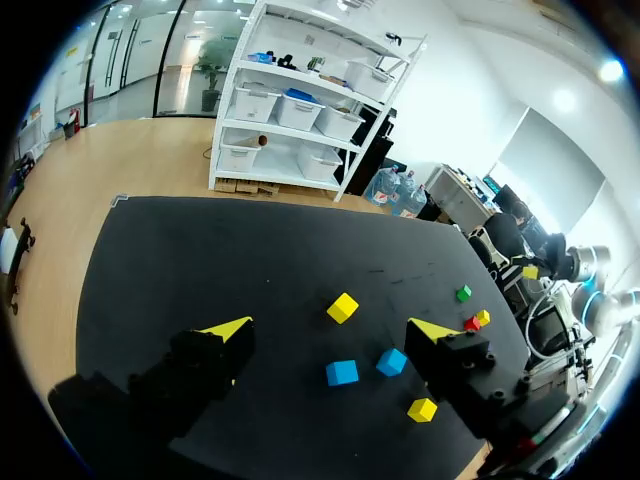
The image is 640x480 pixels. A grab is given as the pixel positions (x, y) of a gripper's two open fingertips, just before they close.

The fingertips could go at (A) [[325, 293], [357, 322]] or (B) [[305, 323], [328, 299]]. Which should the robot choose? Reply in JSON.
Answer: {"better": "A", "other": "finger_hits_object"}

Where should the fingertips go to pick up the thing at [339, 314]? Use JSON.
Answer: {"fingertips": [[327, 299], [351, 321]]}

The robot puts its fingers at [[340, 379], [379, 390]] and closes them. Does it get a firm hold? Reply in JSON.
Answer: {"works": false, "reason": "finger_hits_object"}

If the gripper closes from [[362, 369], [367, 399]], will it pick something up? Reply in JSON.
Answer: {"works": false, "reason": "misses"}

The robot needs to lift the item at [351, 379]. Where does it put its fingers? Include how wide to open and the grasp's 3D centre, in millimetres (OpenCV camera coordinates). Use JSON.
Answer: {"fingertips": [[338, 358], [342, 390]], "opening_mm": 47, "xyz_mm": [15, 173, 242]}

